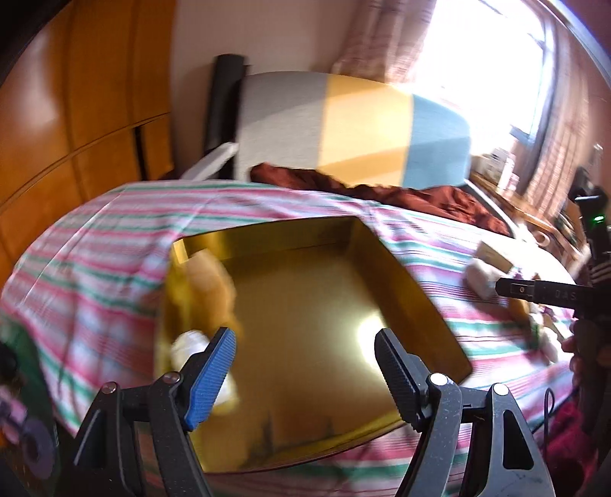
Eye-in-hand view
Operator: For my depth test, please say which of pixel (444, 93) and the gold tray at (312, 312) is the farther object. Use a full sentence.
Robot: Between pixel (444, 93) and the gold tray at (312, 312), the one lying at greater depth is pixel (444, 93).
